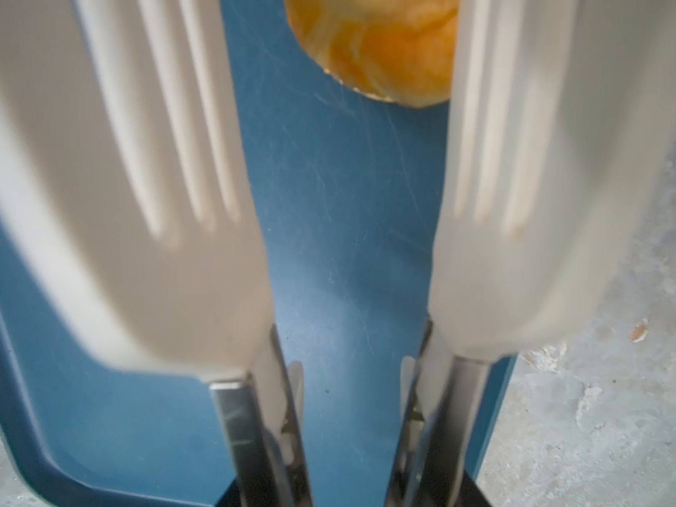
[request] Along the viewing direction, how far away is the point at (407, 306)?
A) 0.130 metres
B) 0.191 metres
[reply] A
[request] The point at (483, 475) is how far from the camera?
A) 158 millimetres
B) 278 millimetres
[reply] A
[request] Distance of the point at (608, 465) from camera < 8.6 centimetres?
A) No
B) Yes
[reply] A
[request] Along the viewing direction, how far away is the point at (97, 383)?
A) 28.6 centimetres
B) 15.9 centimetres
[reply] B
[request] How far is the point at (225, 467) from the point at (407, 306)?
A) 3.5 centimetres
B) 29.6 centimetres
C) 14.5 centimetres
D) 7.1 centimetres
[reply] C
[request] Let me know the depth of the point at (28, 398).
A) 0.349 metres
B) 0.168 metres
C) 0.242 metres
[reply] B
